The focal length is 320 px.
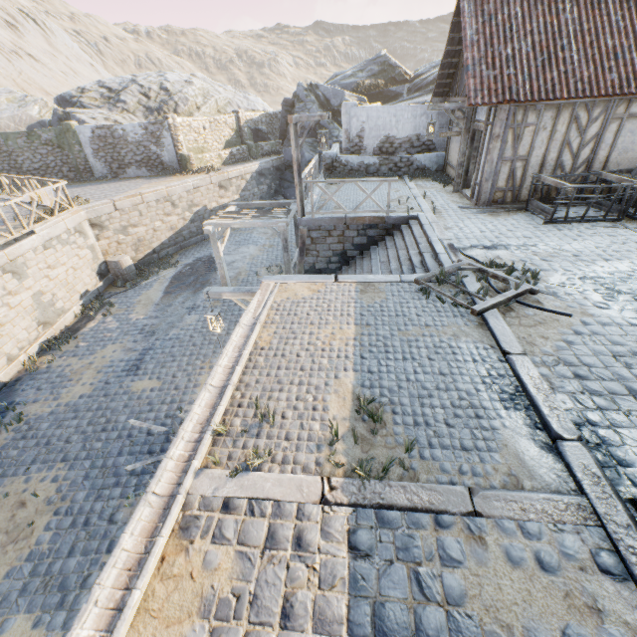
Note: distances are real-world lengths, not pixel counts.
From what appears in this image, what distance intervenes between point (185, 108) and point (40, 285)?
21546 millimetres

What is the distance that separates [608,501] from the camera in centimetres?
291

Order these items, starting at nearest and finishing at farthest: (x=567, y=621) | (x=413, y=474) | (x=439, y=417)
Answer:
(x=567, y=621)
(x=413, y=474)
(x=439, y=417)

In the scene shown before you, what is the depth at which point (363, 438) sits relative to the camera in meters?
3.71

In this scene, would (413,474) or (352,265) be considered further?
(352,265)

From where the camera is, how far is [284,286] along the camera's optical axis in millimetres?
6977

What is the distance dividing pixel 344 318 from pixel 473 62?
362 inches

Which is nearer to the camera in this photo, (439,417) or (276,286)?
(439,417)

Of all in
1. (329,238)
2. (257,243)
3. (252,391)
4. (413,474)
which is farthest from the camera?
(257,243)

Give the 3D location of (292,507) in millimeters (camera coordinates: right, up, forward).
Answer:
(-256, -1831, 3092)

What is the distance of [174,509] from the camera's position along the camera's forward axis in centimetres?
306

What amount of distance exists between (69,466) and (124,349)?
431 centimetres

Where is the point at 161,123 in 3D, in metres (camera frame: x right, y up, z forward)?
(-9.57, 11.88, 19.44)

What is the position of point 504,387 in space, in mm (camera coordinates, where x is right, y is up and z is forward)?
(2456, -915, 4215)

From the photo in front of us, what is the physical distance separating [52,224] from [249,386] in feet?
41.9

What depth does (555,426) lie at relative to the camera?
3.59 m

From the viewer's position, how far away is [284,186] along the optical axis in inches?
941

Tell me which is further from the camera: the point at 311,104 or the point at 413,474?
the point at 311,104

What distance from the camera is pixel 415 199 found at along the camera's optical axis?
12.0 meters

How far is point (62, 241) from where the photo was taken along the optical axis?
41.3 ft

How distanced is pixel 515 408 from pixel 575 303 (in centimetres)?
314

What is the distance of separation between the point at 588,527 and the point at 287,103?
2979 cm

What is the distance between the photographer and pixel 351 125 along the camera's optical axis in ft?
51.4
